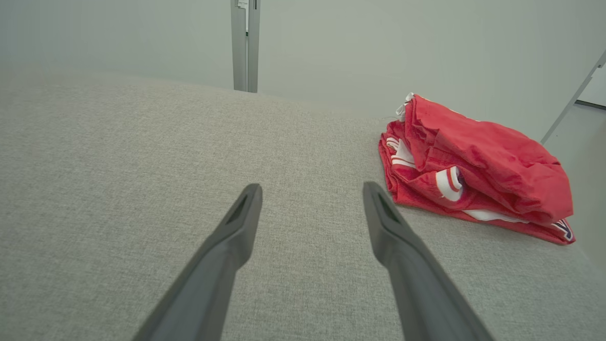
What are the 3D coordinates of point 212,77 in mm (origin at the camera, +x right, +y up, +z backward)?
(-281, 288, -774)

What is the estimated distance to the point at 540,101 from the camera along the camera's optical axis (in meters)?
0.751

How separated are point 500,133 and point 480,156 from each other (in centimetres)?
11.4

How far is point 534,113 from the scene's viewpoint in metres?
0.772

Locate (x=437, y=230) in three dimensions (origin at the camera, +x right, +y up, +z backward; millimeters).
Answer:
(129, -58, -243)

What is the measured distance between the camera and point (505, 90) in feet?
2.425

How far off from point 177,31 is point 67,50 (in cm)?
38.2

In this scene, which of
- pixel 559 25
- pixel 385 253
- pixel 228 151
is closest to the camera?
pixel 385 253

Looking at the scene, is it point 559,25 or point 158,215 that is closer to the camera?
point 158,215

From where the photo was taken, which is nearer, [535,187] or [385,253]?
[385,253]

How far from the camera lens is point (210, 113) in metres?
0.356

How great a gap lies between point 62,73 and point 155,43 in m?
0.352

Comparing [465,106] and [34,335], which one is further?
[465,106]

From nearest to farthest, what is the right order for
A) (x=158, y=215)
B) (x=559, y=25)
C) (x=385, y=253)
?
(x=385, y=253), (x=158, y=215), (x=559, y=25)

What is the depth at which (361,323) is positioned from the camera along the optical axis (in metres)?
0.173

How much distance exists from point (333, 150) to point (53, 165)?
0.295m

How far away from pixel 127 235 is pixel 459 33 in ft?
2.748

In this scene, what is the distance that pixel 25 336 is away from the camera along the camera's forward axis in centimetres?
14.1

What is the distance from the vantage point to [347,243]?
0.711 feet

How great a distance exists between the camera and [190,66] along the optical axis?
29.74 inches

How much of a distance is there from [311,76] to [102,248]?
0.695 metres

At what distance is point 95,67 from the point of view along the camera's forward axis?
2.516ft

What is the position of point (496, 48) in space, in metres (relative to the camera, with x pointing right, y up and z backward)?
(0.529, 0.335, -0.677)
